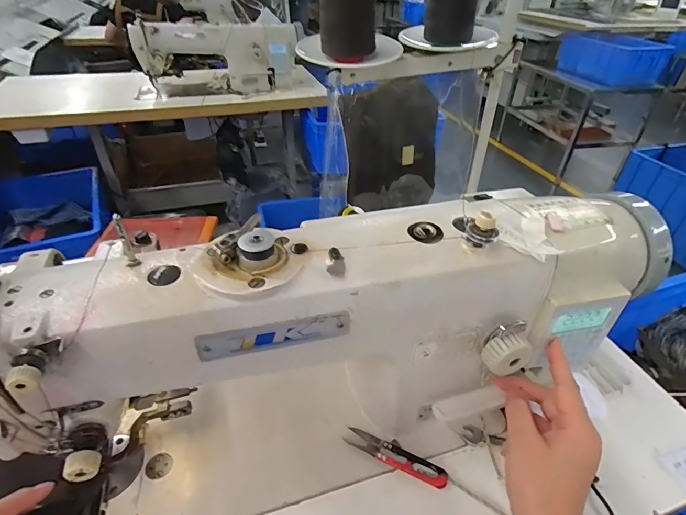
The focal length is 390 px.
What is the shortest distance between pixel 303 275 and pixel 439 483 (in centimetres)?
25.0

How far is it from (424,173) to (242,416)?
438mm

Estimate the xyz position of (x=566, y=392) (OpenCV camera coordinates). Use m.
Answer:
(0.190, 0.115, 0.323)

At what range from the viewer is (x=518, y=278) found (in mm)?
319

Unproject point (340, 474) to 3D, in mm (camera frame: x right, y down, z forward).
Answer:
(-3, 212, 377)

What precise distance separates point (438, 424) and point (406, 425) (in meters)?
0.038

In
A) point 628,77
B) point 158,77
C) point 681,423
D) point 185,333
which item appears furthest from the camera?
point 628,77

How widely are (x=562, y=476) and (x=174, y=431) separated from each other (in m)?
0.363

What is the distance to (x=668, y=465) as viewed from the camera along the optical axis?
0.381 metres

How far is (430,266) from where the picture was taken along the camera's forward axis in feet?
0.975

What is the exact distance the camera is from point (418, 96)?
56.2cm

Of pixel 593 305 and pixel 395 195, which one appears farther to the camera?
pixel 395 195

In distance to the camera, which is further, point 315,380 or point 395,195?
point 395,195

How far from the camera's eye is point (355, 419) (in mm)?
413

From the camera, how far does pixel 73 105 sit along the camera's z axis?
5.156ft

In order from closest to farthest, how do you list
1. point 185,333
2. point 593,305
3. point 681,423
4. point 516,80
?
point 185,333 → point 593,305 → point 681,423 → point 516,80

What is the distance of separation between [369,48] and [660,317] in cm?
74.8

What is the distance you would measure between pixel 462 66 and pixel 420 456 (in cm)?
47.8

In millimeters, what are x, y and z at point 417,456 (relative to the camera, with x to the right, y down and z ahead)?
(77, 203, 394)

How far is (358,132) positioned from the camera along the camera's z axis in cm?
54.9

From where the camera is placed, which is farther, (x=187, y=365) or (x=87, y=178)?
(x=87, y=178)

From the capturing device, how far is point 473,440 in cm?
40.4

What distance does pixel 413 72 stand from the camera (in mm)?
497
